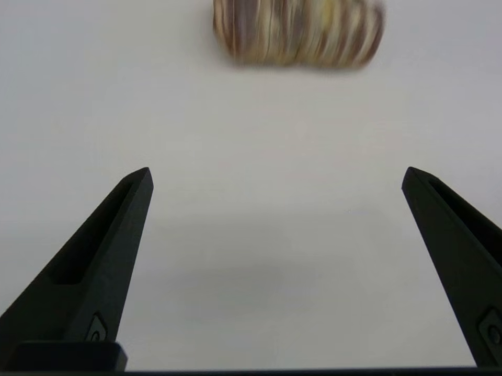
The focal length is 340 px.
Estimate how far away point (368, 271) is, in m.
0.337
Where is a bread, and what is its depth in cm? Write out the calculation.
Pixel: (298, 33)
Opposite edges: (214, 35), (382, 35)
Size in pixels = 382 − 214 = 168 px
True size ≈ 15.0 cm
Depth = focal length × true size / size in pixels = 340 × 15.0 / 168 = 30.4 cm
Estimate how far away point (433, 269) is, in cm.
34.6
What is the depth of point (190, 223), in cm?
31.4
